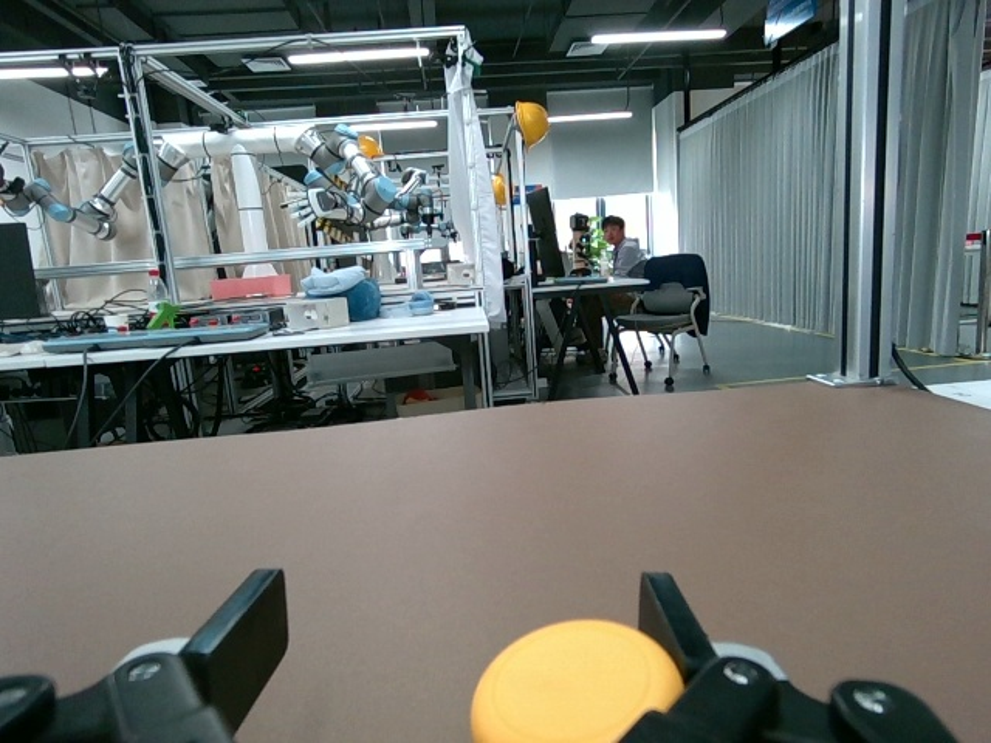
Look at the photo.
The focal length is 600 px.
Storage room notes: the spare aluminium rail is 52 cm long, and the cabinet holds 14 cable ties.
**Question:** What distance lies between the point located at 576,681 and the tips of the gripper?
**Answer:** 57 millimetres

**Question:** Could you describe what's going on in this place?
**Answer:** This looks like a robotics lab or workshop, with robotic arms mounted on a metal frame above a cluttered white workbench. In the foreground, two black gripper fingers reach over a plain tabletop next to a round object. Further back, someone is seated near a desk, and long curtains hang along the right side.

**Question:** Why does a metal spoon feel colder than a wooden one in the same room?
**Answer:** Metal conducts heat away from your hand faster than wood does.

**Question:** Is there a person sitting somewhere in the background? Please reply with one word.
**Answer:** Yes

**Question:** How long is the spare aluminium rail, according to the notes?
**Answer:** 52 cm

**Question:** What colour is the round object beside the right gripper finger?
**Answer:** Yellow-orange

